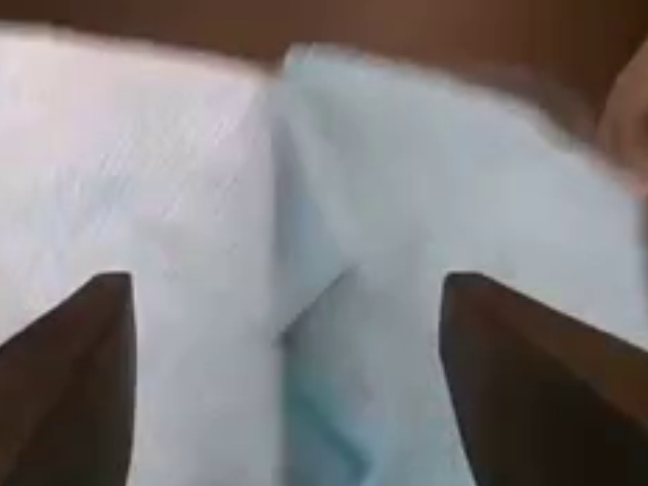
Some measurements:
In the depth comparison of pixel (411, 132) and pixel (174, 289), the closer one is pixel (174, 289).
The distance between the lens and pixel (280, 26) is 0.384 m.
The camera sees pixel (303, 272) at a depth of 0.214 m.
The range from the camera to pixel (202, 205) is 0.201 m.
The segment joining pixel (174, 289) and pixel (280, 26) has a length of 0.215 m.
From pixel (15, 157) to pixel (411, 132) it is 0.098 m.
